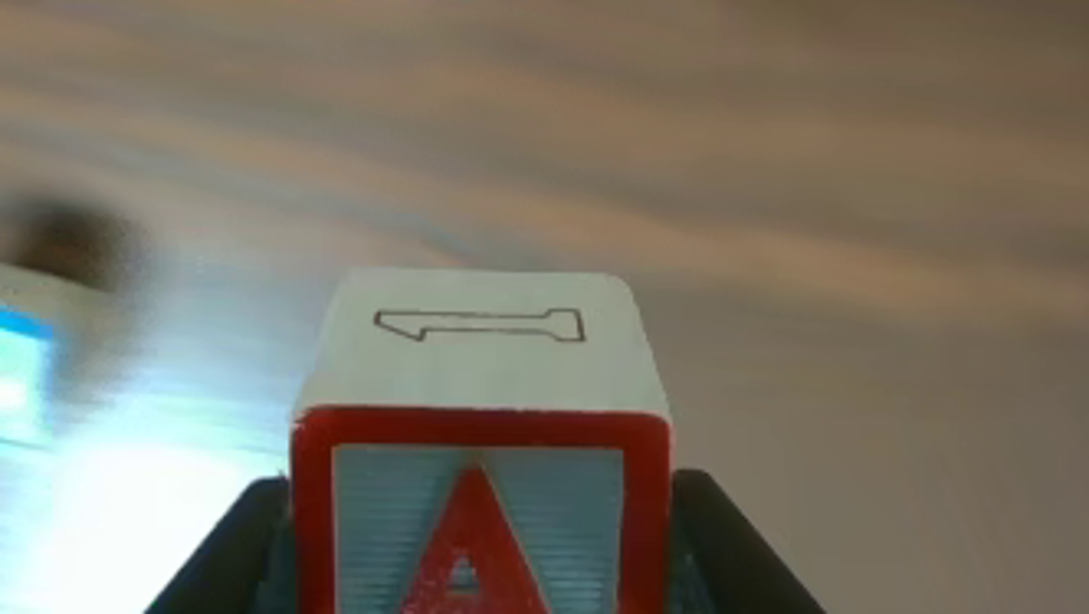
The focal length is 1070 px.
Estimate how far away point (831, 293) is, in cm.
23.1
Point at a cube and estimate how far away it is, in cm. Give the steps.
Location: (483, 405)
Edge pixels: (293, 500), (667, 500)
Size in the image = 667 - 293 = 374 px
Real size ≈ 2.8 cm
Depth = focal length × real size / size in the image = 1070 × 2.8 / 374 = 8.0 cm
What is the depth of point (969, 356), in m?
0.230
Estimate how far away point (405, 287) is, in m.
0.107
